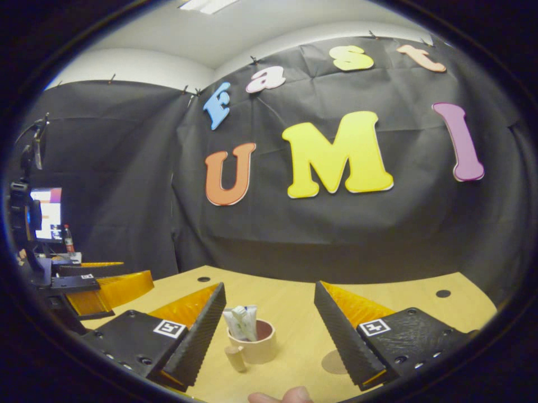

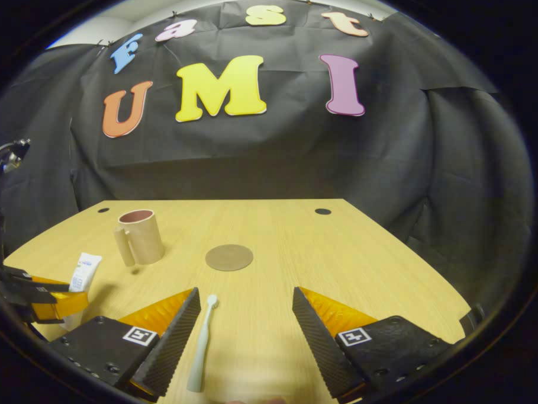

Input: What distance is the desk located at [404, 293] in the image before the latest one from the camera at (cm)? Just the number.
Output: 34.5
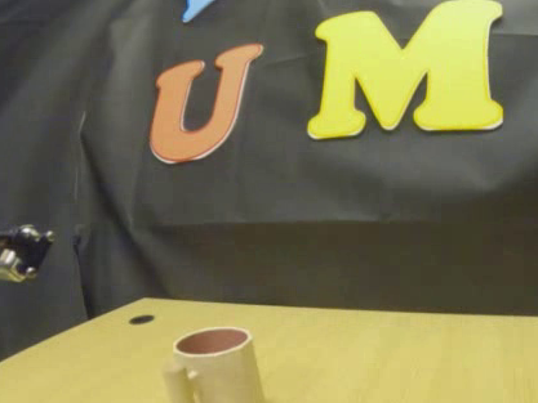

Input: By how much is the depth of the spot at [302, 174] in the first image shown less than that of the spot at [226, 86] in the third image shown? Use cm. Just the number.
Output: 32.7
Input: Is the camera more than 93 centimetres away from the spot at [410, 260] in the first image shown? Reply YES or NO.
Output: NO
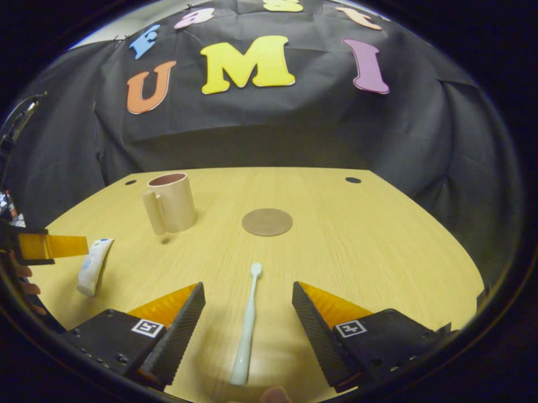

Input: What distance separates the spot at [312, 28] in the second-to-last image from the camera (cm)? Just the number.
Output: 83.4
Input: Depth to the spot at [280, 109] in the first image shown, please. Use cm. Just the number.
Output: 69.3
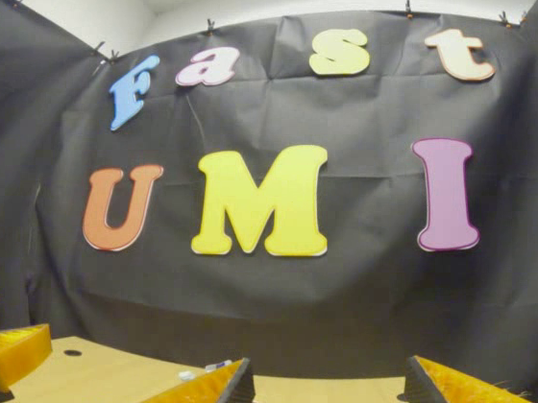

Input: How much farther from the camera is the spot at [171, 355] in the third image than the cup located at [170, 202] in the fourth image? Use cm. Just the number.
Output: 35.4
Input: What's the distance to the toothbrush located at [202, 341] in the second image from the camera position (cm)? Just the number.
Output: 14.3
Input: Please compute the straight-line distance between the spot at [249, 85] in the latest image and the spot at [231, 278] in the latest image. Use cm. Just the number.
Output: 66.6
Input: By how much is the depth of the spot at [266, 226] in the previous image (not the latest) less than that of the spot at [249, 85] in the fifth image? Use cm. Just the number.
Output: 62.3
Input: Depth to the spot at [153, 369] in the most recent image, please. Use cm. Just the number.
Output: 65.0
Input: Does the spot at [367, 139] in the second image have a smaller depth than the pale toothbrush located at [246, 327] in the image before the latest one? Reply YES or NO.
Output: NO
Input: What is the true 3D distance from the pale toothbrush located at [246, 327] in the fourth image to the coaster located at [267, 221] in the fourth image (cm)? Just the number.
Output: 22.0
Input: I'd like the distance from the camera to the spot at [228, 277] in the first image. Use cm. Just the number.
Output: 67.8
